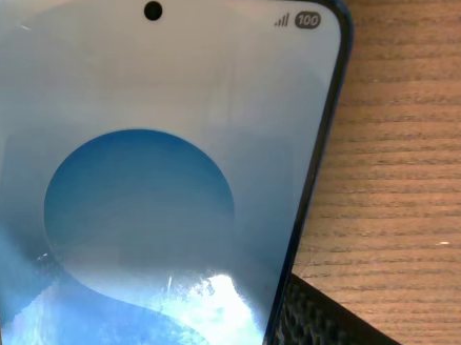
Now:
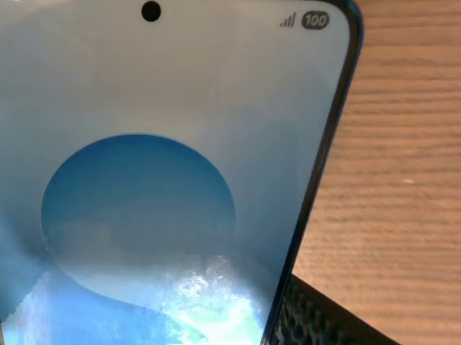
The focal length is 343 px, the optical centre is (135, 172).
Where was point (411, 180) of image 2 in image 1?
[447, 242]
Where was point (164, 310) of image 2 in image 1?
moved
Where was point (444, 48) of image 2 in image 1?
out of view
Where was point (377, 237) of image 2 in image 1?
[403, 307]
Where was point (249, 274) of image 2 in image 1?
moved
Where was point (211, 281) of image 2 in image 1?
moved
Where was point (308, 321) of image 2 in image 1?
on the gripper
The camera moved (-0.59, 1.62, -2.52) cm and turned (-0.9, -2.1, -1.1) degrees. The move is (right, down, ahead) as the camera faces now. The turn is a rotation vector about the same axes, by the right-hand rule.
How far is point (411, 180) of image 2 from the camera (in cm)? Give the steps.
Same point in image 1: (447, 242)
Lens distortion: small
Corrected for the turn = (447, 242) rotated by (0.9, 2.1, 1.1) degrees = (468, 245)
Shift in y = 245 - 180 = 65 px
Pixels from centre = 245 - 172 = 73 px
Depth = (focal length * move down - pixels from centre * move ahead) / shift = (343 * 1.62 - 73 * (-2.52)) / 65 = (555.66 - (-183.96)) / 65 = 739.62 / 65 = 11.4 cm
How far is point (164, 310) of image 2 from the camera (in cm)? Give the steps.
Same point in image 1: it moved, so can't triangulate
Depth by eye ~ 9.0 cm
